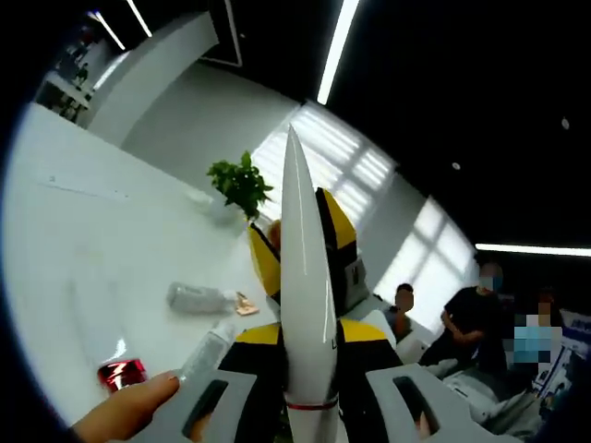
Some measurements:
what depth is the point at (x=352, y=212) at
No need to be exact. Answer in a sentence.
The image puts the point at (x=352, y=212) at a depth of 2.6 m.
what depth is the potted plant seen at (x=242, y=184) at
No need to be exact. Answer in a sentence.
The image puts the potted plant seen at (x=242, y=184) at a depth of 0.9 m.
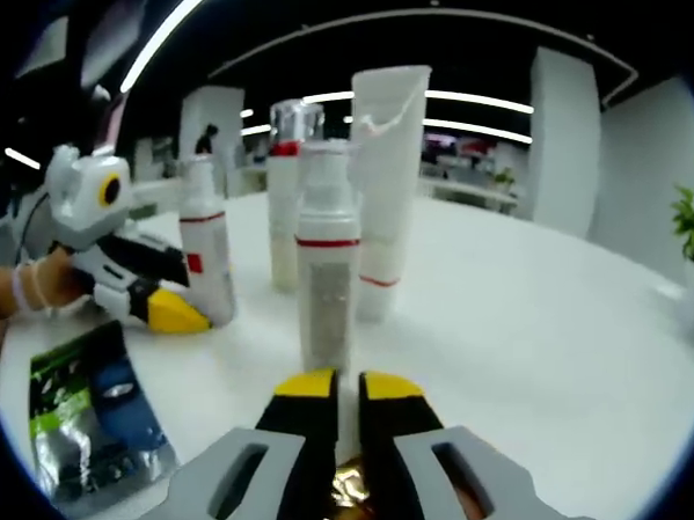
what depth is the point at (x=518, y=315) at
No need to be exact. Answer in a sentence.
The image puts the point at (x=518, y=315) at a depth of 0.2 m.
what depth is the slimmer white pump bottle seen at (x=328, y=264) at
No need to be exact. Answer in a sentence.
The image puts the slimmer white pump bottle seen at (x=328, y=264) at a depth of 0.1 m.
